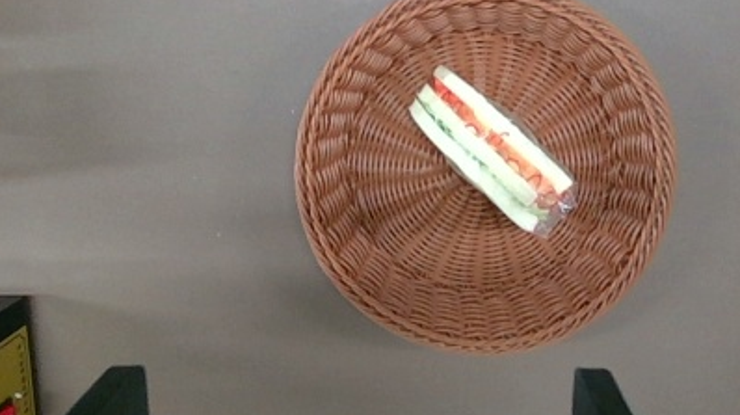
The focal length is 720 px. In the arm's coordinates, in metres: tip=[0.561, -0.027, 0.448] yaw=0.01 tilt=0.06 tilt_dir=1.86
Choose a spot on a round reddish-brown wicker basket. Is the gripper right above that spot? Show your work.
Round reddish-brown wicker basket: at (408, 239)
Where the gripper would land: (411, 153)
Offset right in the picture ≈ -0.004 m
Offset up in the picture ≈ -0.072 m
Picture right, in the arm's axes = (cos(yaw), sin(yaw)) = (cos(0.01), sin(0.01)) = (1.000, 0.010)
Picture up, in the arm's axes = (-sin(yaw), cos(yaw)) = (-0.010, 1.000)
Move = offset right × picture right + offset up × picture up = -0.004 × (1.000, 0.010) + (-0.072) × (-0.010, 1.000) = (-0.003, -0.072) m
New position = tip + move = (0.561, -0.027) + (-0.003, -0.072) = (0.558, -0.099) m
Length of the move = √((-0.003)² + (-0.072)²) = 0.072 m
Lined up (within 0.02 m)? 0.072 ≥ 0.02, so no
